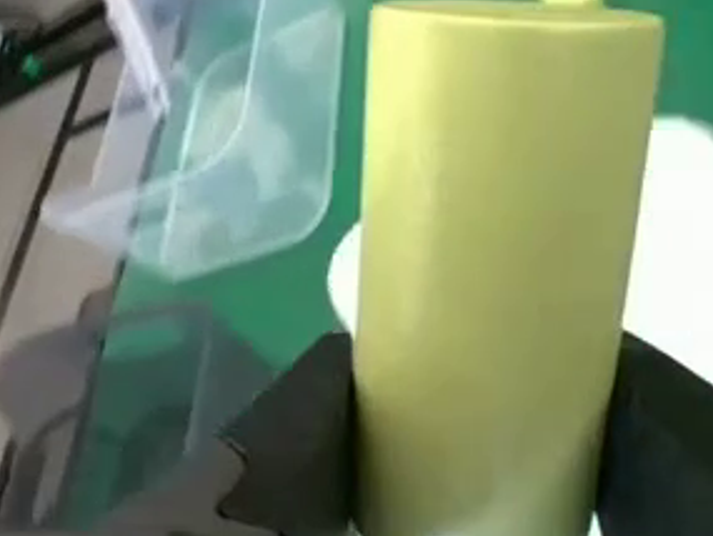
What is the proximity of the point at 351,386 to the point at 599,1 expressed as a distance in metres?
0.328

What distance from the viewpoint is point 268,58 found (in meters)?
0.390

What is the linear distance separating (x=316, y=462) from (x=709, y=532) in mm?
34

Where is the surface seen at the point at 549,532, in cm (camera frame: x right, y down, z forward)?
(2.1, 2.9, 9.0)

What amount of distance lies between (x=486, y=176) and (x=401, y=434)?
0.099 feet

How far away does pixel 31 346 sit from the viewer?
14.85 inches

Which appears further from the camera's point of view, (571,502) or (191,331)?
(191,331)

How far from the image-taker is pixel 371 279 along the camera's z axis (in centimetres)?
8.8

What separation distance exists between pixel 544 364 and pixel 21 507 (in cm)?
37.4

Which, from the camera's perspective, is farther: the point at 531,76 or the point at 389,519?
the point at 389,519

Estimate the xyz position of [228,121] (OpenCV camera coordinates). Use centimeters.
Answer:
(-8.2, -9.5, 52.5)

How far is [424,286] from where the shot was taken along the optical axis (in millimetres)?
81

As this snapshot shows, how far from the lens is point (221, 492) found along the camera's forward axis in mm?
65

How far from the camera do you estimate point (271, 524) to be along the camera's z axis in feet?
0.208

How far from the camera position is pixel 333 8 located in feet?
1.571

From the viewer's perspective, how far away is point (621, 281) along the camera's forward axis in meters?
0.084

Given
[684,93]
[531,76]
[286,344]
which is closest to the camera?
[531,76]

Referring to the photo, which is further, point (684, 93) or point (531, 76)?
point (684, 93)

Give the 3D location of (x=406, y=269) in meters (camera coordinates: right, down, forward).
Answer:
(0.005, 0.000, 0.082)

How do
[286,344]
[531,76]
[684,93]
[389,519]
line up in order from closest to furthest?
[531,76]
[389,519]
[684,93]
[286,344]

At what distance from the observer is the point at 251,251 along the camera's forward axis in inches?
17.26
